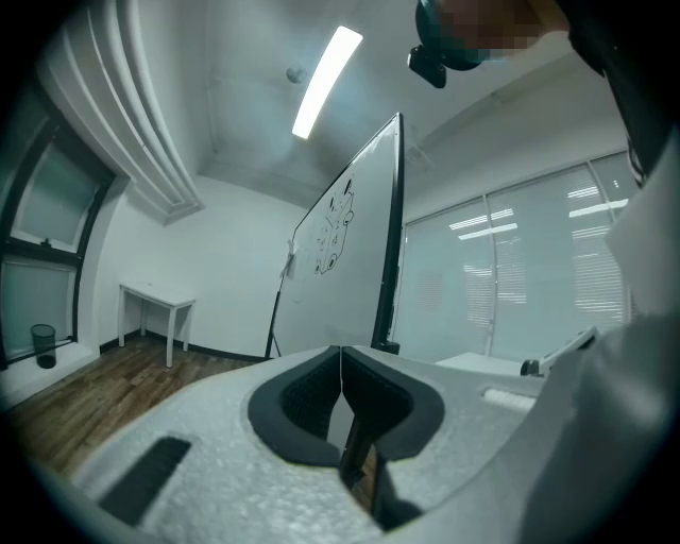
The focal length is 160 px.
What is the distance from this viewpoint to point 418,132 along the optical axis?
1.756 meters

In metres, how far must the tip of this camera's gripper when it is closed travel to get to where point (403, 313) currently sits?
2.084

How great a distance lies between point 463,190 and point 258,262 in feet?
9.819

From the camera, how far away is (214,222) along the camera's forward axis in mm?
1991

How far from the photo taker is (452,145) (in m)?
1.787

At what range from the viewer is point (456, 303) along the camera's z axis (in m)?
1.441

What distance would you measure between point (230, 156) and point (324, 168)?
1.791 m

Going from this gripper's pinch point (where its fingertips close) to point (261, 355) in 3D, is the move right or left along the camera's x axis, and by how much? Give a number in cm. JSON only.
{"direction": "left", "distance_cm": 121.7}

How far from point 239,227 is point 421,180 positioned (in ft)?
9.679

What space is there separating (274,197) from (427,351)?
10.333ft

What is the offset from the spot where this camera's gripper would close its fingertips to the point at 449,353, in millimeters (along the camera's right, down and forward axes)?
(1101, 794, 1228)

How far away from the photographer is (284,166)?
8.540 feet

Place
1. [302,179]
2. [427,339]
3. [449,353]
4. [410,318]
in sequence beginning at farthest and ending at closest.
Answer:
1. [302,179]
2. [410,318]
3. [427,339]
4. [449,353]

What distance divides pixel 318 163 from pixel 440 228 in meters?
2.484

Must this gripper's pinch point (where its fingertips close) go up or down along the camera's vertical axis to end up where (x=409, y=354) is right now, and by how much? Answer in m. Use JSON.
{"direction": "down", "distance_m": 0.965}

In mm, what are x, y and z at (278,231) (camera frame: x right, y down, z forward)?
(-984, -623, 2433)

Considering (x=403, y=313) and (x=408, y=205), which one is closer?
(x=403, y=313)

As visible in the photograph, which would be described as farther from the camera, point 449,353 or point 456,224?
point 456,224

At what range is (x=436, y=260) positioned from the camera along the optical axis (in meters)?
1.764

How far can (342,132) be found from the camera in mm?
2048

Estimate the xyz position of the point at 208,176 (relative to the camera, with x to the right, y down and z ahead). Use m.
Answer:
(-2.173, -1.540, 1.983)

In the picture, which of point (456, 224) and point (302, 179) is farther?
point (302, 179)

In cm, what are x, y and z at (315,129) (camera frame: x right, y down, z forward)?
(-39.7, -219.8, 200.9)

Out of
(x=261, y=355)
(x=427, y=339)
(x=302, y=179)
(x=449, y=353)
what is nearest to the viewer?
(x=449, y=353)

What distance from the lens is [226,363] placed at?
5.835ft

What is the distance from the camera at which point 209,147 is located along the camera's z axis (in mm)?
1830

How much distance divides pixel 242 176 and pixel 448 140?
3.436 m
